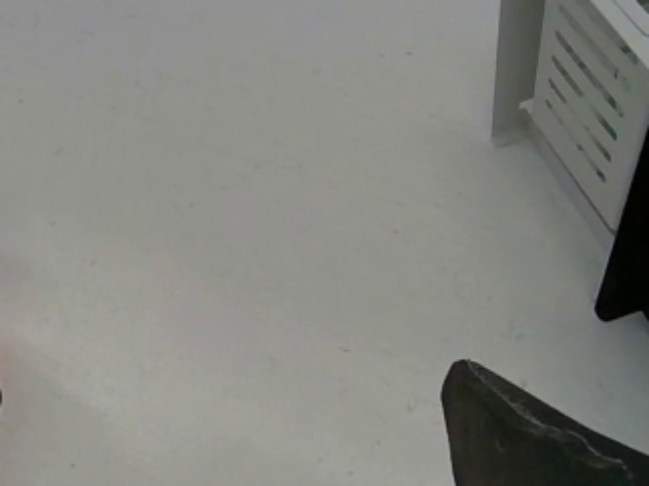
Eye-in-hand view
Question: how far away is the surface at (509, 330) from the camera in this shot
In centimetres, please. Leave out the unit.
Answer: 35.3

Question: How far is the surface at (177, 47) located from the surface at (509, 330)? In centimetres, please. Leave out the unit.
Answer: 27.6

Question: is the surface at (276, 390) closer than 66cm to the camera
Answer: Yep

